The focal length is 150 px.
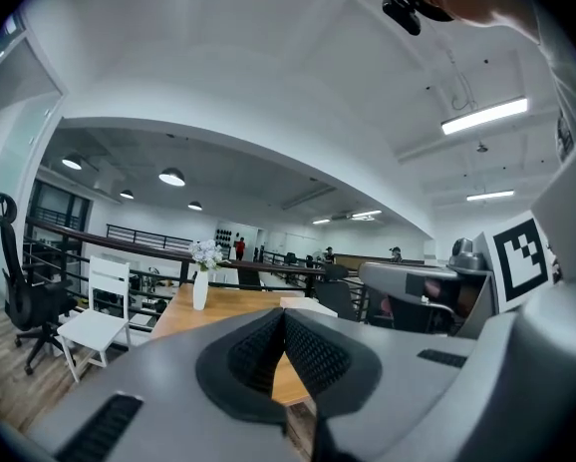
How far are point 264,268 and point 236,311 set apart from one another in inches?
25.22

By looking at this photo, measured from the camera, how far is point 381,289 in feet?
0.438

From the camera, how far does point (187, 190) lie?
4834 millimetres

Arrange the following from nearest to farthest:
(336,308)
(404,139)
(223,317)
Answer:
(223,317) < (336,308) < (404,139)

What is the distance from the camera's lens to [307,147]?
164.7 centimetres

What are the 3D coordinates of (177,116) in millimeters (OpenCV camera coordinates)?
(-1009, -1082, 1015)

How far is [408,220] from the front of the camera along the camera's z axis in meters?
2.735

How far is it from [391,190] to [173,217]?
6.607 meters

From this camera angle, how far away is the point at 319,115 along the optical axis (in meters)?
1.810

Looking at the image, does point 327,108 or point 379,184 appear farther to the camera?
point 379,184

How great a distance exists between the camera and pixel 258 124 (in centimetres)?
138.9

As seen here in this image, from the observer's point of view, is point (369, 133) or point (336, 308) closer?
point (336, 308)

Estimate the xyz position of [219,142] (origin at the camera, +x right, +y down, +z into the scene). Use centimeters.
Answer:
(-67.3, -89.5, 131.2)

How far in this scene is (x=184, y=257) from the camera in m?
1.062

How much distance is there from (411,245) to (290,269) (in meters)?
4.879

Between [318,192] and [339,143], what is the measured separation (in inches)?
112.50

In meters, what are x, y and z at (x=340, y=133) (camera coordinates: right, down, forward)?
(0.777, -1.440, 1.963)

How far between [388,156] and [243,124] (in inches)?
109.77

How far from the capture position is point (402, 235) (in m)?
4.535

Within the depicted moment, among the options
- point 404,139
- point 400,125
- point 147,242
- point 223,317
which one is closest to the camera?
point 223,317

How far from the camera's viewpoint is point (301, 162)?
158.0 cm

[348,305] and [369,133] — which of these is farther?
[369,133]

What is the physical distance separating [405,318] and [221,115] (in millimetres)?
1823
